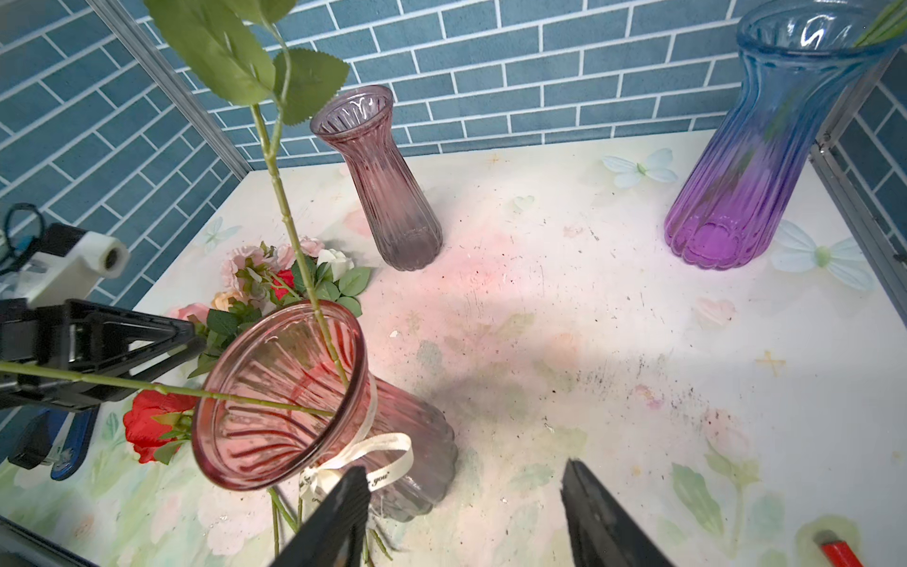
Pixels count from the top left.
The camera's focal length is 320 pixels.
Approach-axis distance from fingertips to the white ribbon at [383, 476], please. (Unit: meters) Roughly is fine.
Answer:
approx. 0.05 meters
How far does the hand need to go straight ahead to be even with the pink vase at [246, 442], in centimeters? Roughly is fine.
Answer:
approx. 6 centimeters
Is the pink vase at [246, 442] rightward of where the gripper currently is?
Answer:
no
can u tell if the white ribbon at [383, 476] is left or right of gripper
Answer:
left
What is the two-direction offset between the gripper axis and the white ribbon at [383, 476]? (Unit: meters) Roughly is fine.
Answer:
left: 0.04 meters, down: 0.07 meters
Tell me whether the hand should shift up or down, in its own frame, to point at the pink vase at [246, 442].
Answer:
down
